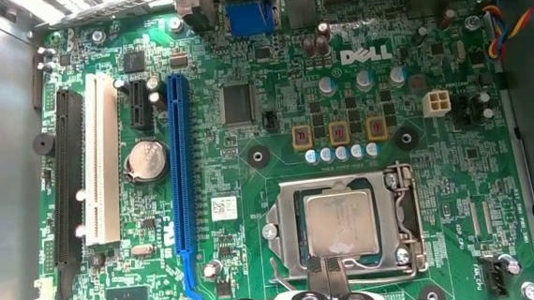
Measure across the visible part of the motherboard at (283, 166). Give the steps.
Physical size ≈ 24.1 cm
Opposite edges: (41, 179), (513, 155)
Size in the image = sqrt((513 - 41)^2 + (179 - 155)^2) = 473 px
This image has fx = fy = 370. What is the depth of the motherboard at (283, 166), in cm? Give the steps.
Distance from the camera = focal length * physical size / size in the image = 370 * 24.1 / 473 = 18.9 cm
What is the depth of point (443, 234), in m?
0.173
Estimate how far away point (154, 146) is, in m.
0.187
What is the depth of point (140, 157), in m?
0.187
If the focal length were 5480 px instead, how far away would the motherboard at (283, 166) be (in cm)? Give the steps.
Distance from the camera = focal length * physical size / size in the image = 5480 * 24.1 / 473 = 279.2 cm
